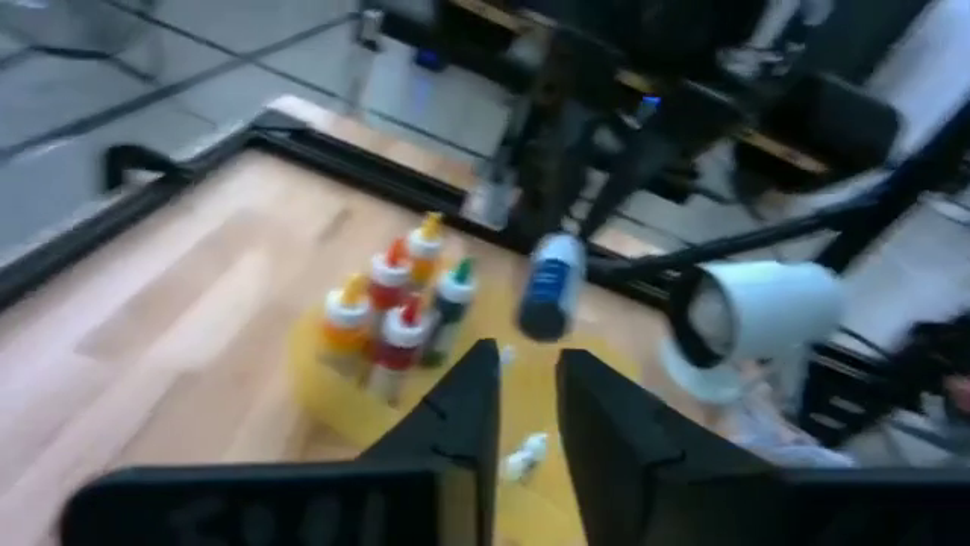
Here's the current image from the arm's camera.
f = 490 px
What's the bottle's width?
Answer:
Roughly 1.7 centimeters
